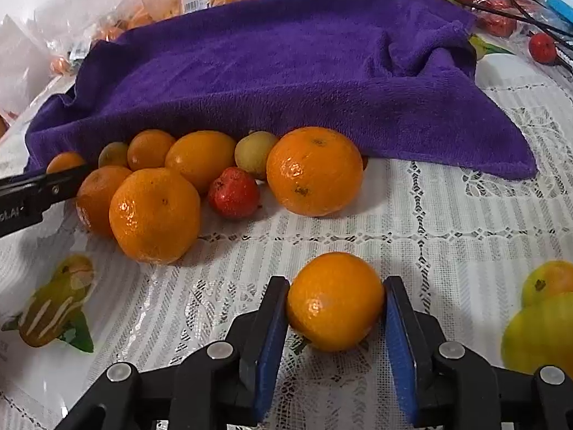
Operator: With y growing downward, would a filter keeping objects whose y is greater than the y of the yellow fruit seen at x=336, y=297 keep the small red fruit seen at x=232, y=195?
A) no
B) yes
Robot: A) no
Operator: If paper is unrolled rightward across the image from beyond both, which of the yellow fruit seen at x=336, y=297 or the small red fruit seen at x=232, y=195 vanishes under it first?
A) the yellow fruit
B) the small red fruit
Robot: B) the small red fruit
Operator: Reading the image from its right edge, does the small red fruit seen at x=232, y=195 come later than the yellow fruit seen at x=336, y=297?
A) yes
B) no
Robot: A) yes
